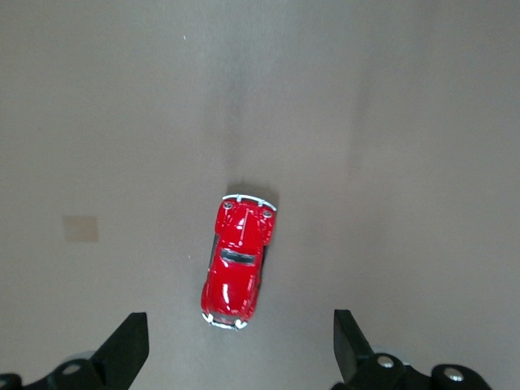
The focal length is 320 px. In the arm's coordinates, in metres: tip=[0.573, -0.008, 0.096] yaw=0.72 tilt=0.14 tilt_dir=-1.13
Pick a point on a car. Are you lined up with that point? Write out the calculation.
Car: at (238, 262)
Spot straight below the gripper: (252, 259)
Error right in the image ~ -0.010 m
Error up in the image ~ -0.002 m
Image right, in the arm's axes = (cos(yaw), sin(yaw)) = (cos(0.72), sin(0.72)) = (0.752, 0.659)
Image up, in the arm's axes = (-sin(yaw), cos(yaw)) = (-0.659, 0.752)
Move = error right * image right + error up * image up = -0.010 * (0.752, 0.659) + (-0.002) * (-0.659, 0.752) = (-0.006, -0.008) m
Target = tip + move = (0.573, -0.008) + (-0.006, -0.008) = (0.567, -0.016) m
Length of the move = sqrt((-0.006)**2 + (-0.008)**2) = 0.010 m
Lined up (within 0.02 m)? 0.010 < 0.02, so yes
